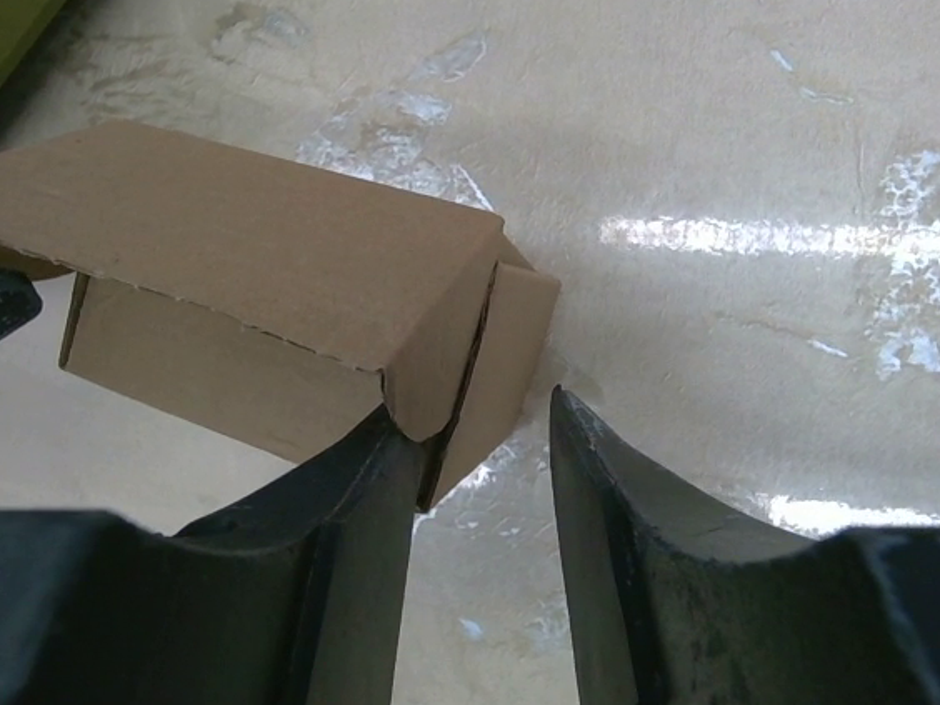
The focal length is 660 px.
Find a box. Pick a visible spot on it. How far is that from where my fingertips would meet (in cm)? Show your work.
Where the fingertips would meet: at (480, 404), depth ≈ 14.9 cm
Box: at (264, 297), depth ≈ 11.2 cm
Forward = object depth - fingertip depth = 11.2 - 14.9 = -3.7 cm
Right of the fingertips ≈ -3.7 cm
Down from the fingertips ≈ -2.3 cm
Straight-line distance = √(forward² + right² + down²) = √((-3.7)² + (-3.7)² + (-2.3)²) = 5.7 cm
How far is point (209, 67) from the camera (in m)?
0.275
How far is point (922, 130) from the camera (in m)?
0.211
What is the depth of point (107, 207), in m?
0.129
